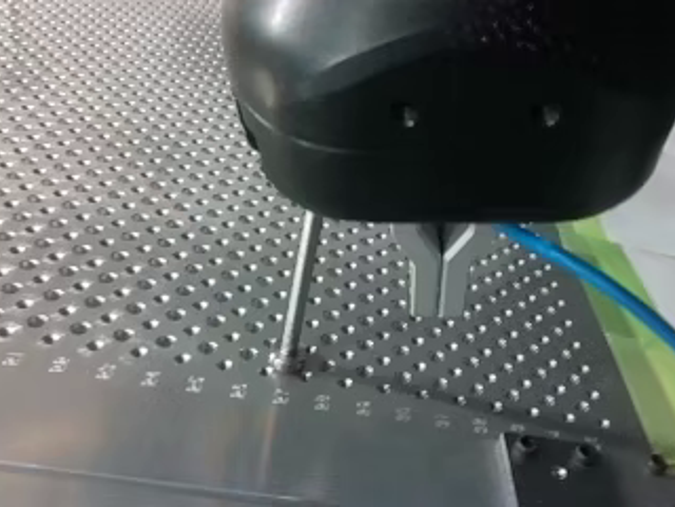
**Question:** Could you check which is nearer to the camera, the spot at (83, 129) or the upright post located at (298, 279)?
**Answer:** the upright post located at (298, 279)

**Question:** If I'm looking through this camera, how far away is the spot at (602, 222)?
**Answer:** 0.518 m

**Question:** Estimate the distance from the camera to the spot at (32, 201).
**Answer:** 0.400 m

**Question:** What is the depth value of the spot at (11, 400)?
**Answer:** 0.281 m

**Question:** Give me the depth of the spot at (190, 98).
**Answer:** 0.552 m

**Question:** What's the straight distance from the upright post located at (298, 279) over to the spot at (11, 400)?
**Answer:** 0.130 m

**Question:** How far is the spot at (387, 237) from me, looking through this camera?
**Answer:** 0.437 m

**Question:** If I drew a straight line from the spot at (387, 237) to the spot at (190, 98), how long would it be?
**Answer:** 0.226 m

